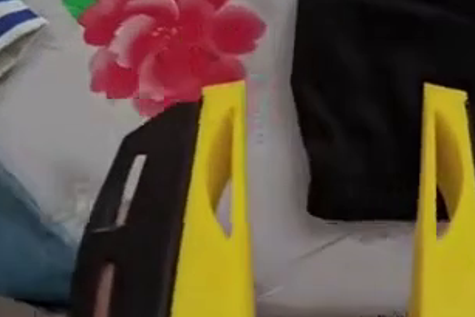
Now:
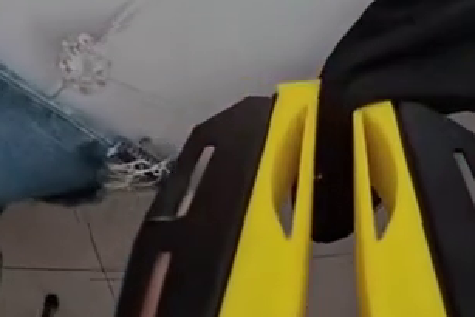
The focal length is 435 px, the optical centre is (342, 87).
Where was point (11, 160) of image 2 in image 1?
[9, 262]
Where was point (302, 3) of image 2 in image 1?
[266, 198]
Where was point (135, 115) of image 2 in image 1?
hidden
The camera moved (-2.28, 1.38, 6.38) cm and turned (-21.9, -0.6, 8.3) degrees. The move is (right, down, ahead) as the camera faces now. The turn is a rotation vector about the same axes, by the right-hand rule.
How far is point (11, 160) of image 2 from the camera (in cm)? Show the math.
Match in image 1: (9, 262)
Lens distortion: too large to triangulate
Estimated depth ≈ 20.9 cm
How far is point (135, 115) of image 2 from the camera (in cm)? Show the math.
Match in image 1: hidden, so can't triangulate
Estimated depth ≈ 22.5 cm
